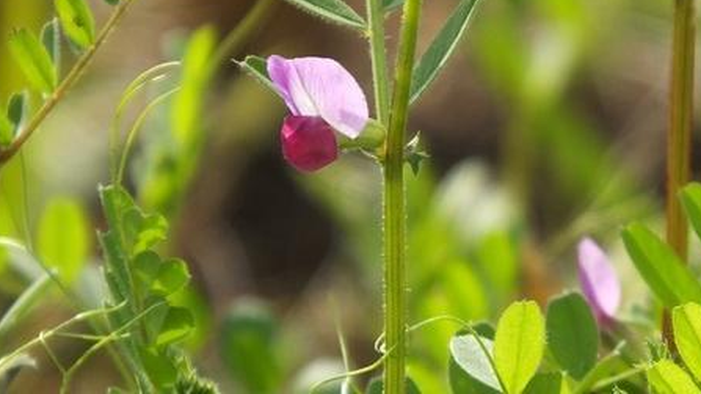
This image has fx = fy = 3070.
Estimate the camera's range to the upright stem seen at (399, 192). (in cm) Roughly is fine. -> Approximately 40 cm.
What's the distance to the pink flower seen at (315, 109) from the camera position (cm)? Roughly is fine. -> Approximately 41 cm.
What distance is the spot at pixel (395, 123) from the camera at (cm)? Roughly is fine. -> Approximately 40 cm.
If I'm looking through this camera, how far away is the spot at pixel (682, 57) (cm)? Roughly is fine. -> Approximately 44 cm.
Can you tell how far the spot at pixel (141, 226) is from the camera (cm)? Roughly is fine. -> Approximately 43 cm.
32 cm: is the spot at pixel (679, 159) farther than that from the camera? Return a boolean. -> True
